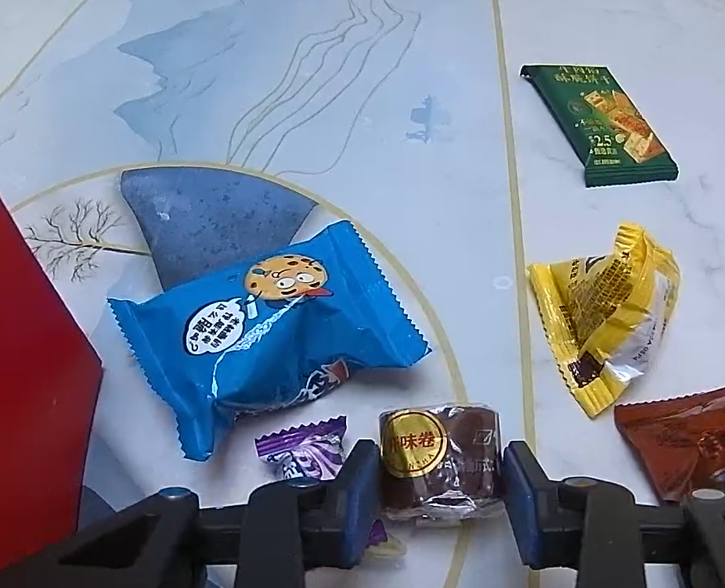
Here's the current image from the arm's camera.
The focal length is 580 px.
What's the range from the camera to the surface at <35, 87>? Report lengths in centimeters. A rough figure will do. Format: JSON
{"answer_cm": 29}
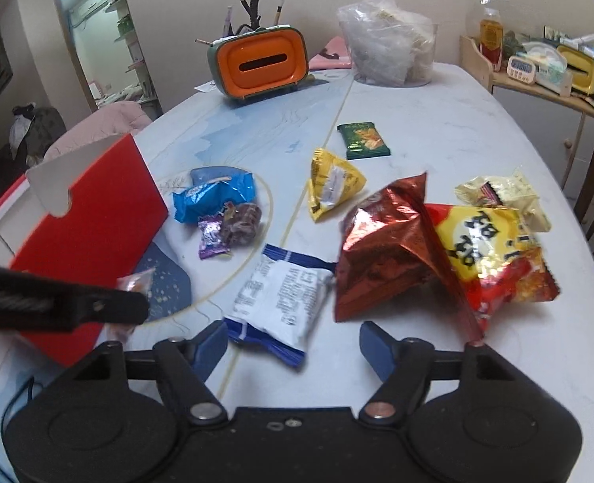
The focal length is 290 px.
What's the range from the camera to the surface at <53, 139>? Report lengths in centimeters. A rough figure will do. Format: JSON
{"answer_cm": 135}
